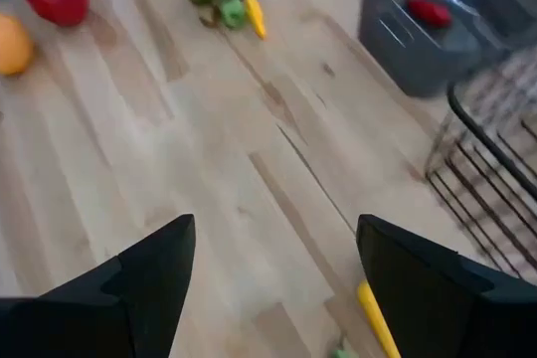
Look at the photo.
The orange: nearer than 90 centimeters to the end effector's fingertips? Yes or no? Yes
